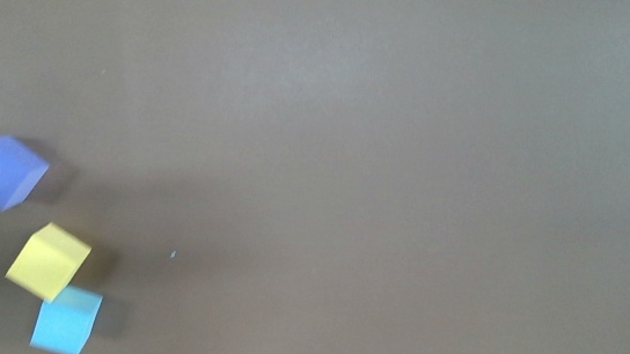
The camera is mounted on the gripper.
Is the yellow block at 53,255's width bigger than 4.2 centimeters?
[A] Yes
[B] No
A
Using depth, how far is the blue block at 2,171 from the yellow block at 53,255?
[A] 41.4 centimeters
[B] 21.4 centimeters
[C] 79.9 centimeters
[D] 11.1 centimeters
D
